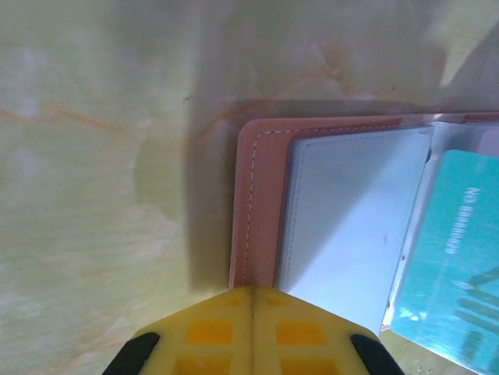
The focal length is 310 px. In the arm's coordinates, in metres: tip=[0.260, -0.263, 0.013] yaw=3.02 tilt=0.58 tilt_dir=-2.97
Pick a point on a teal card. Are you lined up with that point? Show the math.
Teal card: at (452, 266)
Going straight down, the gripper lands at: (253, 283)
Gap right in the picture ≈ 0.071 m
Gap up in the picture ≈ -0.004 m
Picture right, in the arm's axes = (cos(yaw), sin(yaw)) = (cos(3.02), sin(3.02)) = (-0.993, 0.121)
Picture up, in the arm's axes = (-sin(yaw), cos(yaw)) = (-0.121, -0.993)
Move = gap right · picture right + gap up · picture up = 0.071 · (-0.993, 0.121) + (-0.004) · (-0.121, -0.993) = (-0.070, 0.013) m
Goal = tip + move = (0.260, -0.263) + (-0.070, 0.013) = (0.190, -0.250) m
Distance to move = √((-0.070)² + 0.013²) = 0.071 m
Lined up (within 0.02 m)? 0.071 ≥ 0.02, so no
